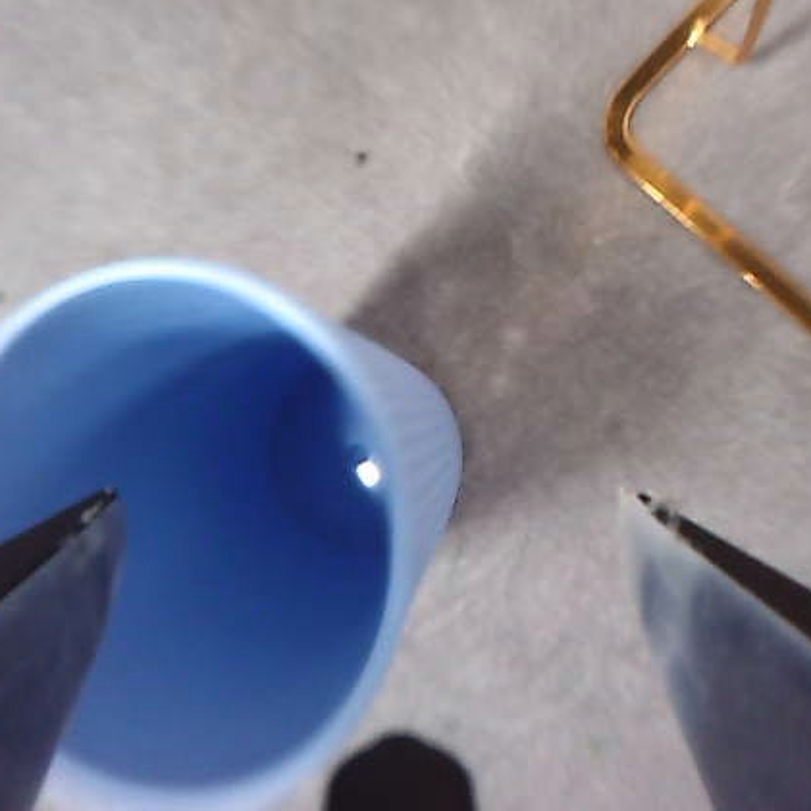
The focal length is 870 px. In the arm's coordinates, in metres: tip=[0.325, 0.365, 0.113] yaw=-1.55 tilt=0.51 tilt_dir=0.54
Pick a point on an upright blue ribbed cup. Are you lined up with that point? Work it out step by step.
Upright blue ribbed cup: at (182, 523)
Going straight down, the gripper lands at: (403, 507)
Gap right in the picture: about -0.062 m
Gap up in the picture: about -0.011 m
Picture right, in the arm's axes = (cos(yaw), sin(yaw)) = (cos(-1.55), sin(-1.55)) = (0.021, -1.000)
Picture up, in the arm's axes = (-sin(yaw), cos(yaw)) = (1.000, 0.021)
Move = gap right * picture right + gap up * picture up = -0.062 * (0.021, -1.000) + (-0.011) * (1.000, 0.021) = (-0.012, 0.062) m
Goal = tip + move = (0.325, 0.365) + (-0.012, 0.062) = (0.313, 0.427) m
Distance to move = sqrt((-0.012)^2 + 0.062^2) = 0.063 m
Lined up (within 0.02 m)? 0.063 >= 0.02, so no
